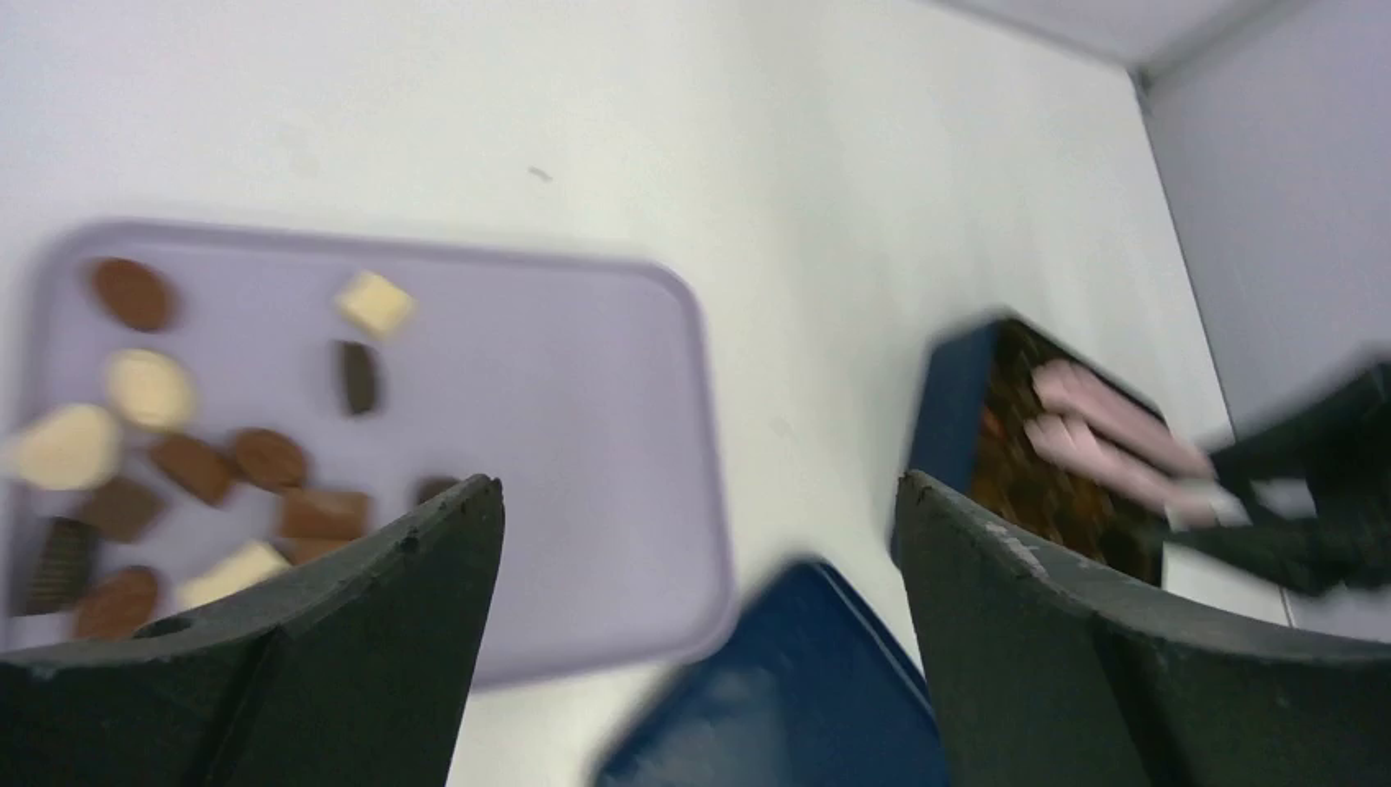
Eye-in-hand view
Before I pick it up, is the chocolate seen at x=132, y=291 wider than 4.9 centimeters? Nope.
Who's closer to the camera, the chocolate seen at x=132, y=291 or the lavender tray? The chocolate.
